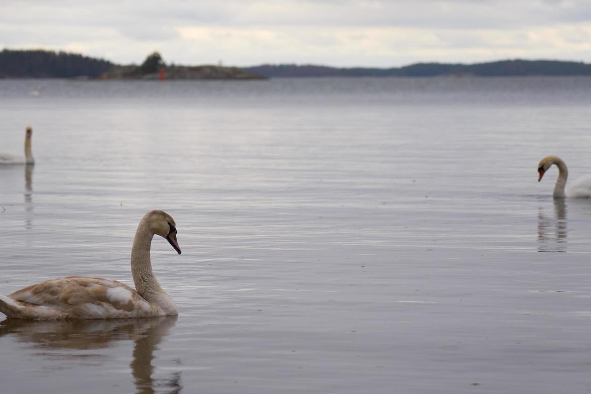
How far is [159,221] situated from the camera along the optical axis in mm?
11261

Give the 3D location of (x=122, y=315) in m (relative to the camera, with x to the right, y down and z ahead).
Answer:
(-1.75, 1.20, 10.85)

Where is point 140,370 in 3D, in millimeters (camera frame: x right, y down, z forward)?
(-1279, 1428, 8889)

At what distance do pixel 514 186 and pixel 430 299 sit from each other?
44.4ft

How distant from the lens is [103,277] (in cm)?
1216

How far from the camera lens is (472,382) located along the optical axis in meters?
8.49

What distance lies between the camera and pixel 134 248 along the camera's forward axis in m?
11.2

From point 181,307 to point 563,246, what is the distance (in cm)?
676

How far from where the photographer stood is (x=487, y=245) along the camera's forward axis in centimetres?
1557

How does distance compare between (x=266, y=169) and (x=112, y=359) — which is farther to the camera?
(x=266, y=169)

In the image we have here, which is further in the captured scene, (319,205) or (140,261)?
(319,205)

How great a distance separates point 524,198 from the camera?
73.5 feet

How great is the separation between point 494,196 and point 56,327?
13515mm

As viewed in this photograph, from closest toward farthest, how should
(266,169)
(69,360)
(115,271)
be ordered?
(69,360) < (115,271) < (266,169)

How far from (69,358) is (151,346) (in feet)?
2.57

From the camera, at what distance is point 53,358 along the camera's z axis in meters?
9.28

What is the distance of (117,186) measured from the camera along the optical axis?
2434 cm

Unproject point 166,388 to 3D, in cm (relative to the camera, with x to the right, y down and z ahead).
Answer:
(-100, 148, 832)

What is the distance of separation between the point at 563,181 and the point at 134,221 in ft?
31.1

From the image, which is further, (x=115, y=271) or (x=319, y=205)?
(x=319, y=205)

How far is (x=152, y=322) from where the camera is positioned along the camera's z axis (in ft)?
35.1

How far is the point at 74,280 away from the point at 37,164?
856 inches

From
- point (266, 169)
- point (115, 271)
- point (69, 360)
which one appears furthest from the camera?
point (266, 169)
